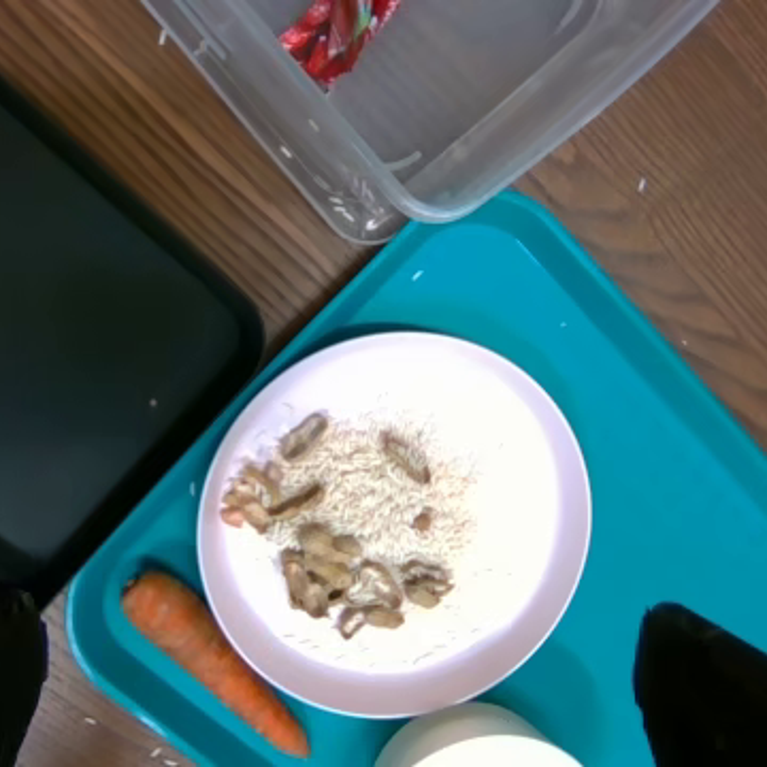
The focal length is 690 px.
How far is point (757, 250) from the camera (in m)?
0.352
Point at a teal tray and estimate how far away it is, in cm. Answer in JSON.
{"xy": [712, 542], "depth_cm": 36.9}
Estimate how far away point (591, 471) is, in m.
0.354
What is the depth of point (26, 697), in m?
0.091
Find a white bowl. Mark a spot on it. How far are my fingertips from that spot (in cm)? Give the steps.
Where the fingertips would meet: pixel (336, 630), depth: about 9.5 cm
White bowl: pixel (422, 373), depth: about 32.7 cm
Forward = object depth - fingertip depth = 32.7 - 9.5 = 23.2 cm
Right of the fingertips: about 3.8 cm
Down from the fingertips: about -3.9 cm
Total distance = sqrt(forward^2 + right^2 + down^2) = sqrt(23.2^2 + 3.8^2 + (-3.9)^2) = 23.8 cm
